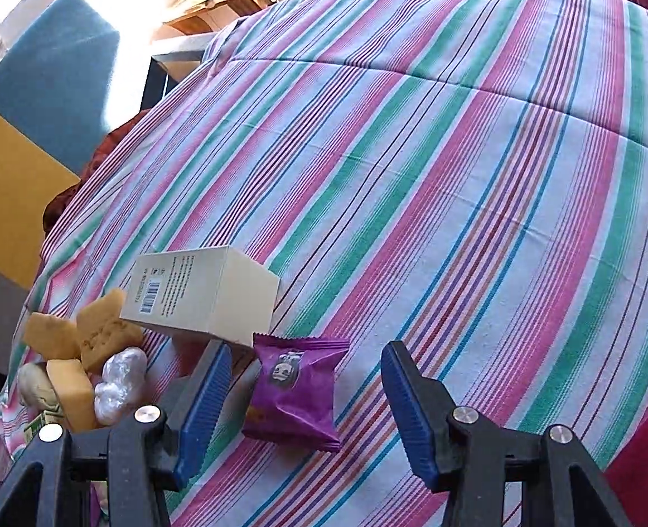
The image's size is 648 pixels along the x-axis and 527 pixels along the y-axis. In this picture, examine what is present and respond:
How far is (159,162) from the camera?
1.207 ft

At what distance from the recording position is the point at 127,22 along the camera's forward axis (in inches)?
25.34

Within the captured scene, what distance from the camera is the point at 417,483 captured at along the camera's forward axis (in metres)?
0.135

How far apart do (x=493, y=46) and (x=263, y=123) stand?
22.9 cm

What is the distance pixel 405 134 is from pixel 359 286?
0.115m

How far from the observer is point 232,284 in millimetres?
184

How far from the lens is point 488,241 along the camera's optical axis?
171 mm

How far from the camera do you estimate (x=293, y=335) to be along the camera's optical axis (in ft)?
0.663

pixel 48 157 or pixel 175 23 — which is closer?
pixel 48 157

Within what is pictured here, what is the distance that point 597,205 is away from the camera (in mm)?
146

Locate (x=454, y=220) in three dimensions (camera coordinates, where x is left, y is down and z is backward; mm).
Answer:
(-75, -24, -185)

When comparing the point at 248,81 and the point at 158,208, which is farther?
the point at 248,81

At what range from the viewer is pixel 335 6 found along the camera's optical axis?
36.0cm

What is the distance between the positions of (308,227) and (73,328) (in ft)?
0.900

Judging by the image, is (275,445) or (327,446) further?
(275,445)

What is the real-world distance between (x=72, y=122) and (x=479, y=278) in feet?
3.162

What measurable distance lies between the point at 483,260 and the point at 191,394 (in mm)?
152

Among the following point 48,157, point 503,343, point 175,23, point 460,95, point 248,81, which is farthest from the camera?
point 175,23

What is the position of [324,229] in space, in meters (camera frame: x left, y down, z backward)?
(-0.001, -0.022, -0.224)

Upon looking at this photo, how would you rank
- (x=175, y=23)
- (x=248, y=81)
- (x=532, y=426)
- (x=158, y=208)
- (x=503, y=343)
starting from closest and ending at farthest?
(x=532, y=426)
(x=503, y=343)
(x=158, y=208)
(x=248, y=81)
(x=175, y=23)

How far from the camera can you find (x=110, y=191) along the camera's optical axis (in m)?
0.398

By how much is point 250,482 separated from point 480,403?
13.7 centimetres

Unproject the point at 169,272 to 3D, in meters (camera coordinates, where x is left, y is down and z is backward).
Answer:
(0.097, 0.006, -0.200)
